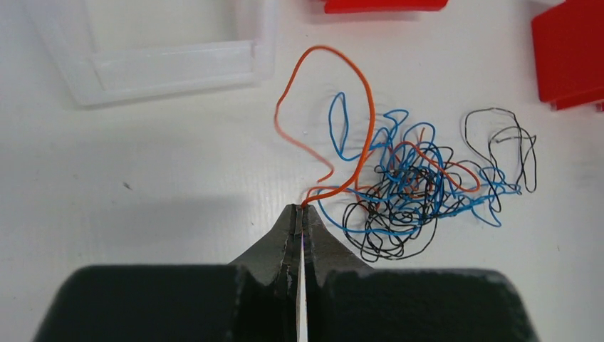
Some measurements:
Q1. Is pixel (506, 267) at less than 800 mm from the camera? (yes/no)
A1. Yes

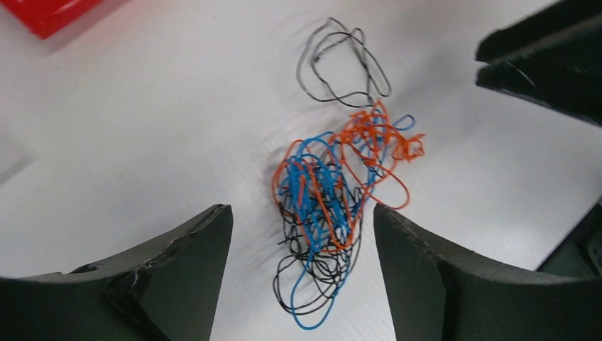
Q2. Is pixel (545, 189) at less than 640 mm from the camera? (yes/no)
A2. Yes

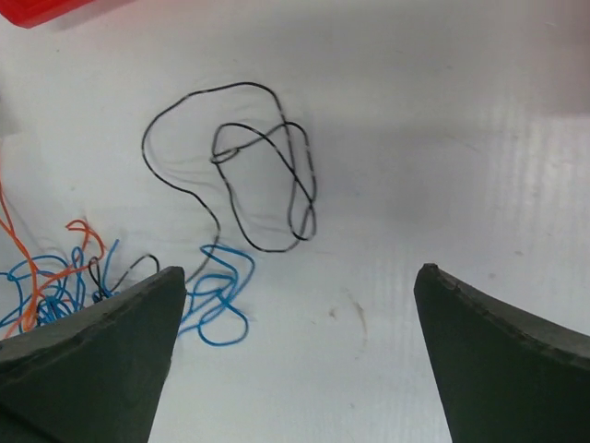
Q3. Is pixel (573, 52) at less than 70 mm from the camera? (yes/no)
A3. No

